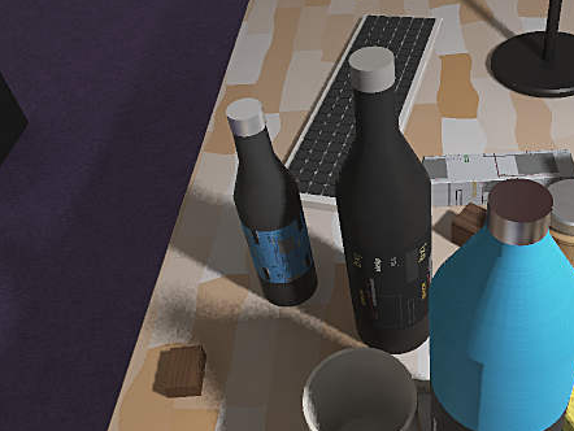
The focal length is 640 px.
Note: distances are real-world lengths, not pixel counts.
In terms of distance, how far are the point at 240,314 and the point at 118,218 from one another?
4.467 ft

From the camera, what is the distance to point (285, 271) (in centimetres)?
62.3

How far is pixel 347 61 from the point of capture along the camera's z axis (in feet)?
3.07

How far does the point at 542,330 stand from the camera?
0.31m

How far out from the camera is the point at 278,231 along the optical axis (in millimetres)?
584

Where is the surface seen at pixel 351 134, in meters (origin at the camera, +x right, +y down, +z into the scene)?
(0.083, -0.105, 0.818)

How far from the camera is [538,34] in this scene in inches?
35.96

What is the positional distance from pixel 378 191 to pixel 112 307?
1.37m

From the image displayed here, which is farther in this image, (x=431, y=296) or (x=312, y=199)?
(x=312, y=199)

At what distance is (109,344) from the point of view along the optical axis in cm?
162.6

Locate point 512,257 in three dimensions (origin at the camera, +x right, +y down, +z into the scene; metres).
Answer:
(0.109, 0.020, 0.302)

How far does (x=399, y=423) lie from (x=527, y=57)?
0.57 metres

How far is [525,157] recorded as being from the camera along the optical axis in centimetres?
70.3

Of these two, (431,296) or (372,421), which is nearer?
(431,296)

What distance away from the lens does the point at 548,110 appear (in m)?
0.81
